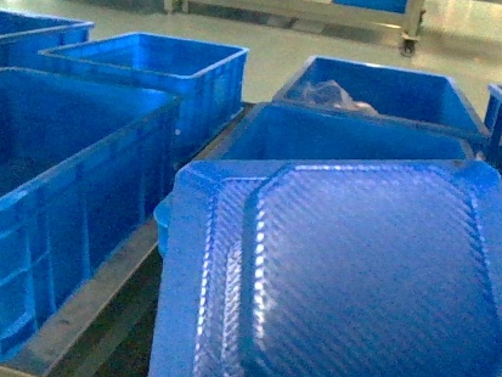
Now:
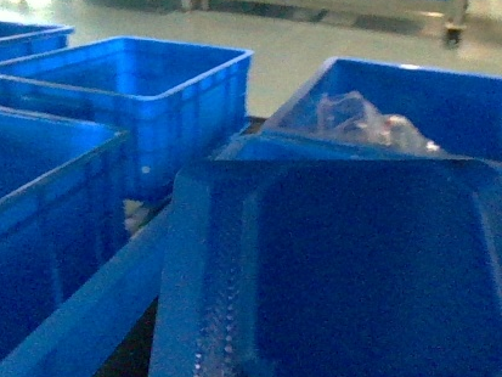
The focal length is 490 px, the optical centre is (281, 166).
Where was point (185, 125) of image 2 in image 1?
[204, 101]
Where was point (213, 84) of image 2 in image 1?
[222, 72]
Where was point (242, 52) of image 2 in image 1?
[240, 49]
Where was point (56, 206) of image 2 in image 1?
[145, 139]
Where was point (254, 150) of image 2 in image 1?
[269, 112]
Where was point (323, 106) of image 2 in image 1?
[308, 92]
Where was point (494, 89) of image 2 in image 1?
[436, 84]
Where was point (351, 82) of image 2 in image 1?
[328, 75]
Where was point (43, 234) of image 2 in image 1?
[138, 156]
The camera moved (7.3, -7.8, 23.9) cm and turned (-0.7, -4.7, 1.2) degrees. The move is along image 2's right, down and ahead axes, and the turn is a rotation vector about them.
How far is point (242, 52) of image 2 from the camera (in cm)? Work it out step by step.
Match in image 1: (240, 49)
Lens distortion: small
Corrected for the turn = (240, 49) rotated by (0.7, 4.7, -1.2) degrees = (278, 44)
Parallax in x = 278 − 242 = 36 px
Pixels from centre = 278 − 281 = -3 px
Depth = (focal length × move right − pixels from centre × move ahead) ÷ parallax = (490 × 7.3 − (-3) × 23.9) ÷ 36 = (3577 − (-71.7)) ÷ 36 = 3648.7 ÷ 36 = 101.4 cm
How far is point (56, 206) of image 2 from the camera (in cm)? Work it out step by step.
Match in image 1: (145, 139)
Lens distortion: small
Corrected for the turn = (145, 139) rotated by (0.7, 4.7, -1.2) degrees = (187, 136)
Parallax in x = 187 − 56 = 131 px
Pixels from centre = 187 − 281 = -94 px
Depth = (focal length × move right − pixels from centre × move ahead) ÷ parallax = (490 × 7.3 − (-94) × 23.9) ÷ 131 = (3577 − (-2246.6)) ÷ 131 = 5823.6 ÷ 131 = 44.5 cm
